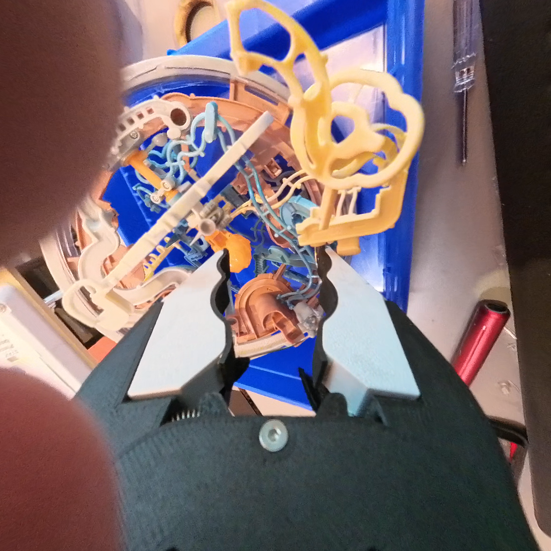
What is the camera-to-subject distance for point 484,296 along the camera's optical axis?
7.81 inches

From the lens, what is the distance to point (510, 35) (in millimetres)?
116

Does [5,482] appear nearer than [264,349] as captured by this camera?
Yes

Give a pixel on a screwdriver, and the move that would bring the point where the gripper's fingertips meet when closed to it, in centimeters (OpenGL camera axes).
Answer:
(460, 74), offset (10.9, 10.3, 1.6)

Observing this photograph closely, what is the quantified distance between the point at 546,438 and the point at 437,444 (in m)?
0.317

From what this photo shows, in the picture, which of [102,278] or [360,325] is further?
[102,278]

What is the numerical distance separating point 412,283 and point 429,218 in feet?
0.210

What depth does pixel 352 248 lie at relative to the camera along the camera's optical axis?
0.388 feet

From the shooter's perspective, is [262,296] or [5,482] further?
[262,296]

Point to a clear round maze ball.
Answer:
(208, 182)

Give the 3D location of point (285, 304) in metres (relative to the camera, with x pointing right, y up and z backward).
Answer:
(0.006, -0.019, -0.151)

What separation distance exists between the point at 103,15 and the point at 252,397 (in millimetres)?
565

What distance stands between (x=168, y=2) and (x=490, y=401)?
18.92 inches

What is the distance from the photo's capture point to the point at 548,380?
0.644 feet

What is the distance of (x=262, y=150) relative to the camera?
135 mm

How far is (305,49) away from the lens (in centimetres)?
8.1

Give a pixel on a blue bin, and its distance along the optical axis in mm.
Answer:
[409,230], 121 mm

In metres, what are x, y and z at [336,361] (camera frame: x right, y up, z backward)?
(0.018, -0.025, -0.068)

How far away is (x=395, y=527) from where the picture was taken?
0.038m

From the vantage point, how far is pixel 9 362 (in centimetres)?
24.2
